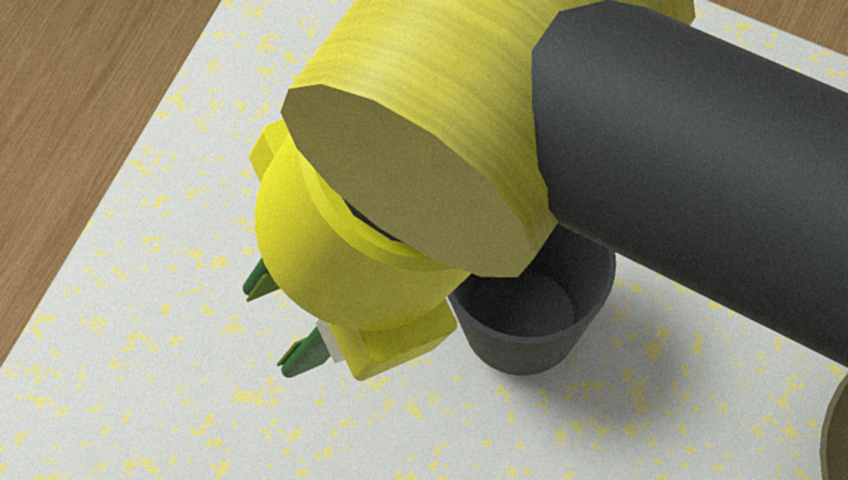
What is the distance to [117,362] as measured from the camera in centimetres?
100.9

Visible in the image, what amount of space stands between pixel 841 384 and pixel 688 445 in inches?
3.15

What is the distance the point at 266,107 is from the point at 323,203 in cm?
47.8

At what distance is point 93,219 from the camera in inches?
40.99

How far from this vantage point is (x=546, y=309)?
3.328 feet

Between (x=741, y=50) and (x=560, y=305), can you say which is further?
(x=560, y=305)

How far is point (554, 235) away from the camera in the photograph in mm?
990

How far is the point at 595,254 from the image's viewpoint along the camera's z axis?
968mm

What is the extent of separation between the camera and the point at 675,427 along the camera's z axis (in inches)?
39.08

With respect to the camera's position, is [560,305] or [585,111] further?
[560,305]

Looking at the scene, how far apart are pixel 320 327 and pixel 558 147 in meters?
0.23

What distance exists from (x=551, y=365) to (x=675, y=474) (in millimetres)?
80

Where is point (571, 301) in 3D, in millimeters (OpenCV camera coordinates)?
(74, 31, 1014)

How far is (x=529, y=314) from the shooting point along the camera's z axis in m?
1.01

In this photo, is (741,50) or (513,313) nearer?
(741,50)

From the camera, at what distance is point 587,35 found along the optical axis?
0.50 metres

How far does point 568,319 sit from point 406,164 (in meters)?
0.50

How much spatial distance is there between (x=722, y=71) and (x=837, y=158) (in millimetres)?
39

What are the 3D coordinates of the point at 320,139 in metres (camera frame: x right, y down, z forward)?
(-0.028, -0.027, 0.537)

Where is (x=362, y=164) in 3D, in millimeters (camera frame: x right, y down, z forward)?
(-16, -20, 534)

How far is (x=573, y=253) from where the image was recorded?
3.247 feet
